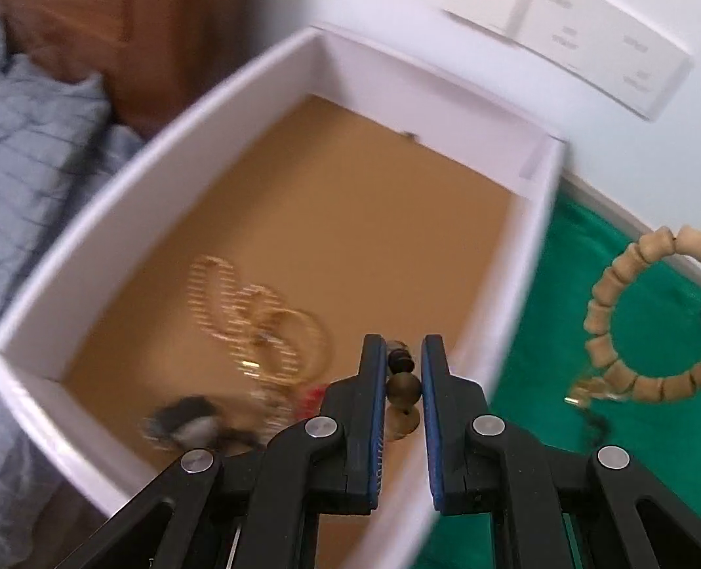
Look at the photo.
[INFO] the point at (494, 501) vs the point at (325, 534) farther: The point at (325, 534).
[INFO] Distance (the point at (320, 476), the white box near (534, 230)): 293 millimetres.
[INFO] depth of the point at (320, 476): 75 millimetres.
[INFO] camera-to-white box near (534, 230) distance: 307 millimetres.
[INFO] larger camera distance the point at (191, 420) or the point at (180, 292): The point at (180, 292).
